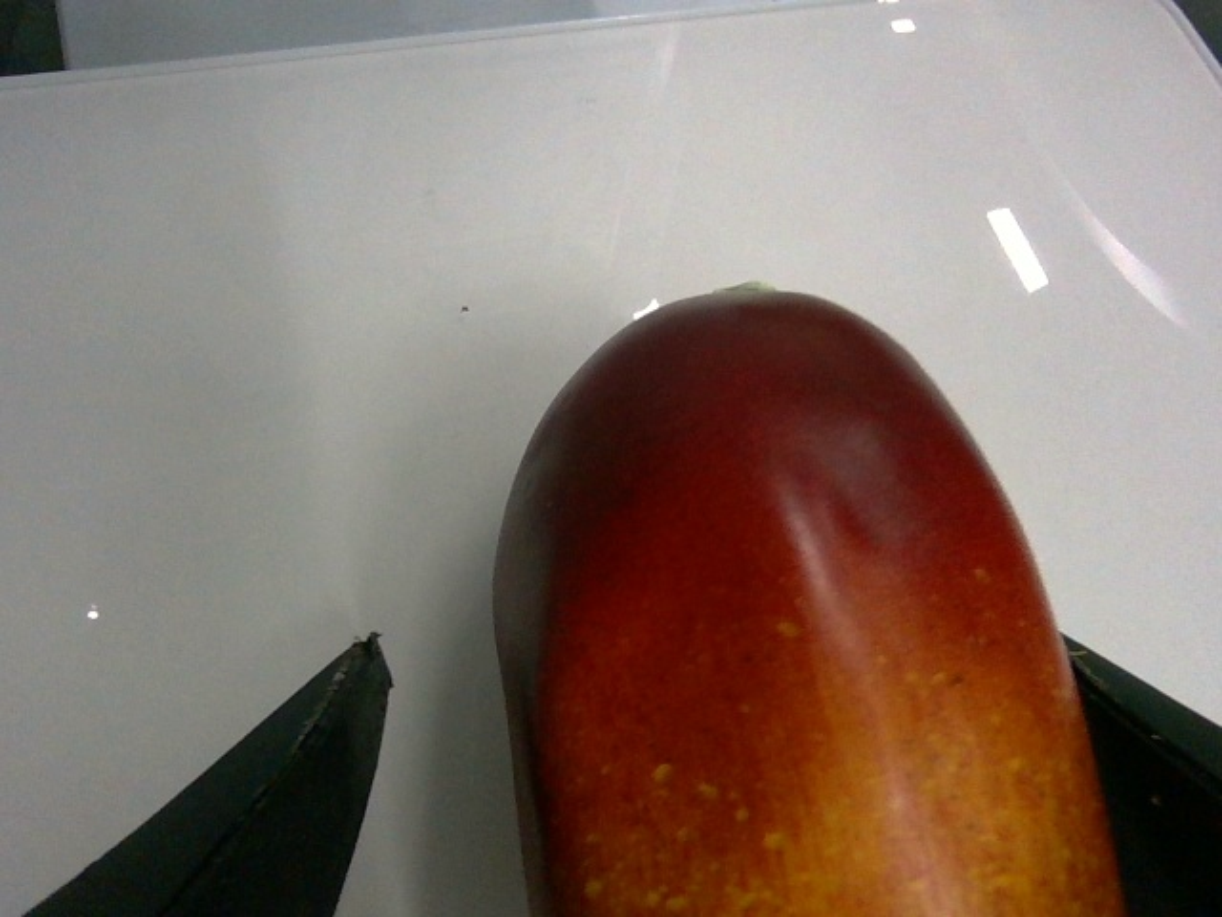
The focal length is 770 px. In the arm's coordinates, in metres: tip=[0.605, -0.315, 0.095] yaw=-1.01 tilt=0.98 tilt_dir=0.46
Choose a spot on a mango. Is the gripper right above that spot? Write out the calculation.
Mango: pixel (802, 650)
Spot straight below the gripper: (695, 649)
Offset right in the picture ≈ 0.001 m
Offset up in the picture ≈ -0.009 m
Picture right, in the arm's axes = (cos(yaw), sin(yaw)) = (cos(-1.01), sin(-1.01)) = (0.532, -0.847)
Picture up, in the arm's axes = (-sin(yaw), cos(yaw)) = (0.847, 0.532)
Move = offset right × picture right + offset up × picture up = 0.001 × (0.532, -0.847) + (-0.009) × (0.847, 0.532) = (-0.007, -0.006) m
Goal = tip + move = (0.605, -0.315) + (-0.007, -0.006) = (0.598, -0.321) m
Distance to move = √((-0.007)² + (-0.006)²) = 0.009 m
Lined up (within 0.02 m)? 0.009 < 0.02, so yes
